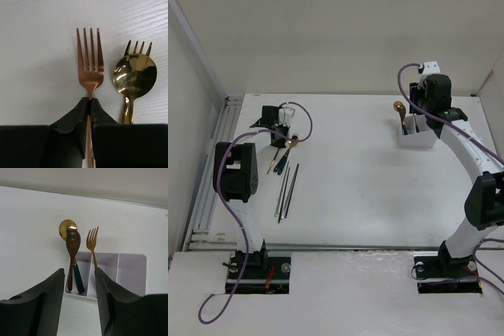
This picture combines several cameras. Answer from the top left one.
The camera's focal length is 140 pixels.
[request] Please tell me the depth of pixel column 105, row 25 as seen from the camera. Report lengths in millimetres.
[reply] Approximately 128 millimetres.
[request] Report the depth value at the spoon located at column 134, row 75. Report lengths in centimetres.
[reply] Approximately 12.3 centimetres.
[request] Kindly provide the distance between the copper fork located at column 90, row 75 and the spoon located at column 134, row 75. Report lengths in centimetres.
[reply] Approximately 4.3 centimetres.
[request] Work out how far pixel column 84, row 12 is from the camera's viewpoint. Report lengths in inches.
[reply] Approximately 5.1 inches.
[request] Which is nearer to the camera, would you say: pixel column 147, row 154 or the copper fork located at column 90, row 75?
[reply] Pixel column 147, row 154.
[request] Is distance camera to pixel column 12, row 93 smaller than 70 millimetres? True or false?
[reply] False.
